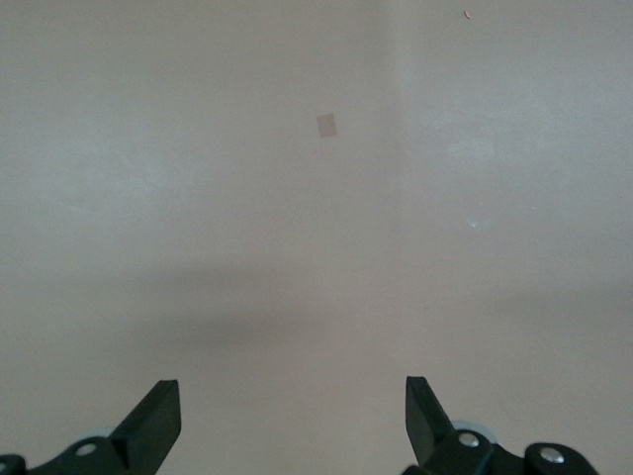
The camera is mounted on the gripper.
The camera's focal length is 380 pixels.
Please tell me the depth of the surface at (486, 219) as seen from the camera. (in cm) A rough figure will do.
53cm.
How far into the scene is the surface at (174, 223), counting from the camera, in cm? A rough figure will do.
56cm.
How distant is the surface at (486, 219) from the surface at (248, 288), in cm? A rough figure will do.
35cm.
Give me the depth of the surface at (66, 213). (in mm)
568mm.
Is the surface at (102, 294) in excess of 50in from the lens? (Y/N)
N.
